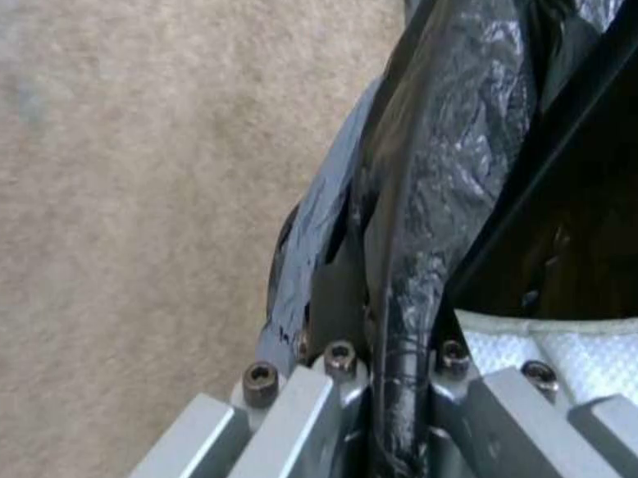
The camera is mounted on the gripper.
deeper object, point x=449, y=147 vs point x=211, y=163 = point x=211, y=163
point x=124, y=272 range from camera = 287mm
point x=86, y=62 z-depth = 302mm
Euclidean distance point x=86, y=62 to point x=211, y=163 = 102mm
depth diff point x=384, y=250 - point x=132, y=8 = -221mm
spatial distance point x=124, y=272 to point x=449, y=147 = 255mm
